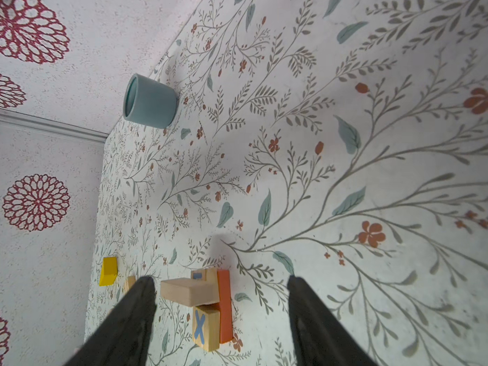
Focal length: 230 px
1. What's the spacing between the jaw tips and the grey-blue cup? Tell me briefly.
The grey-blue cup sits 341 mm from the gripper's fingertips.
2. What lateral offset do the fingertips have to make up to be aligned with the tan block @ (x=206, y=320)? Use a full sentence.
Measured sideways from the fingers, the position of the tan block @ (x=206, y=320) is 13 mm to the left.
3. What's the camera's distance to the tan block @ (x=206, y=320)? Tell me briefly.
The depth of the tan block @ (x=206, y=320) is 223 mm.
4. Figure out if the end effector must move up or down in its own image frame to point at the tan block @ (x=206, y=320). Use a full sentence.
For the fingers to point right at the tan block @ (x=206, y=320), the wrist-cam view says move down.
